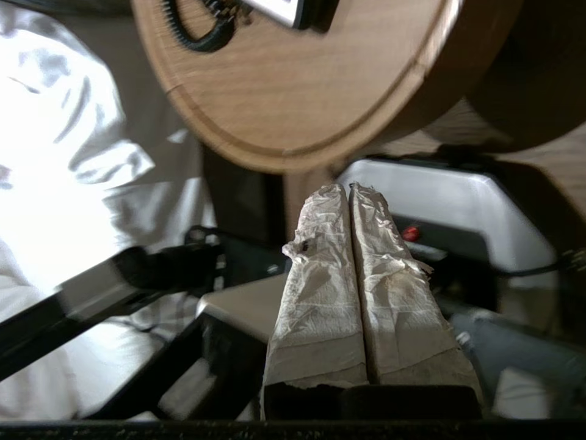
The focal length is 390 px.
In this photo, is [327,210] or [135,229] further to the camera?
[135,229]

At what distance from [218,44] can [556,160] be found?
0.702 m

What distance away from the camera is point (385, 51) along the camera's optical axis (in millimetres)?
289

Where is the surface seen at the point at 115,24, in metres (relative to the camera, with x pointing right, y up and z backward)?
(-0.326, 0.360, -0.734)

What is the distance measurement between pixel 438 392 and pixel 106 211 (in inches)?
32.67

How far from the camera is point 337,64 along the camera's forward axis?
12.69 inches

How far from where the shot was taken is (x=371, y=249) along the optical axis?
3.91 inches

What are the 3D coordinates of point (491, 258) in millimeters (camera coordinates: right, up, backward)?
(330, -64, -636)

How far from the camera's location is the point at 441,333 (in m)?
0.079

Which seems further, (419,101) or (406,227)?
(406,227)

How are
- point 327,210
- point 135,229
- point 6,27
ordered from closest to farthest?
point 327,210
point 6,27
point 135,229

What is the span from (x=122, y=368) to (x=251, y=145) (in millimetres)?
749

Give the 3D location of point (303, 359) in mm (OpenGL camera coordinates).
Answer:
(2, -27, -78)

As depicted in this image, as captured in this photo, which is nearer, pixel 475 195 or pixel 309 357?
pixel 309 357

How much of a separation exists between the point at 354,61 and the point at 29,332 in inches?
20.92

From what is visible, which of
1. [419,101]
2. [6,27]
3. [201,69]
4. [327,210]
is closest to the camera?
[327,210]

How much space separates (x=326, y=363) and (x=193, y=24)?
44.1cm

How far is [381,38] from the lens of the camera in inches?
11.37

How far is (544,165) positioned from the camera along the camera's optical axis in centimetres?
77.5

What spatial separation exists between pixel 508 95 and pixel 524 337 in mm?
560

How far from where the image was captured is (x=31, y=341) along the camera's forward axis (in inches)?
20.78

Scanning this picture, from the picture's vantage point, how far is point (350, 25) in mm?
304

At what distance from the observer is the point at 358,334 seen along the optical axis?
81mm
